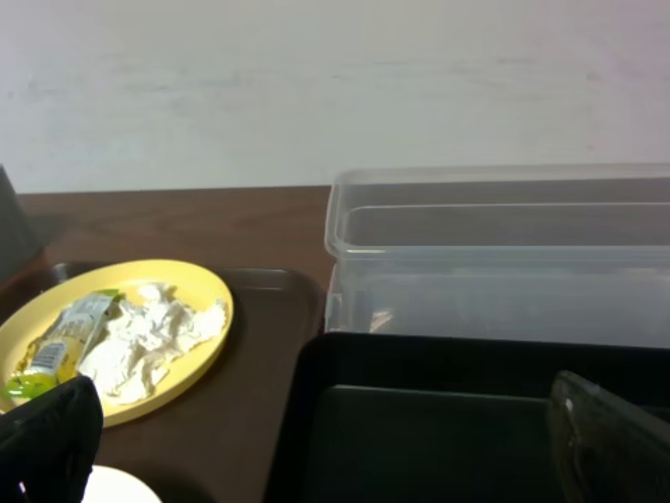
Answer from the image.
Q: Lateral shift needed to align the end effector with the round yellow-green plate at column 198, row 284?
A: About 10.4 cm left, I think.
Q: Lateral shift needed to align the end effector with the brown serving tray at column 196, row 447?
A: About 7.4 cm left, I think.
Q: As the gripper's camera sees it, which way, up or down, to aim at the brown serving tray at column 196, row 447?
A: Go down to aim at the brown serving tray at column 196, row 447.
Q: fingertips to the round yellow-green plate at column 198, row 284, forward component along the approach axis only?
A: It's 28.0 cm.
Q: Approach-axis distance from fingertips to the brown serving tray at column 196, row 447, please.
A: The brown serving tray at column 196, row 447 is 13.0 cm ahead.
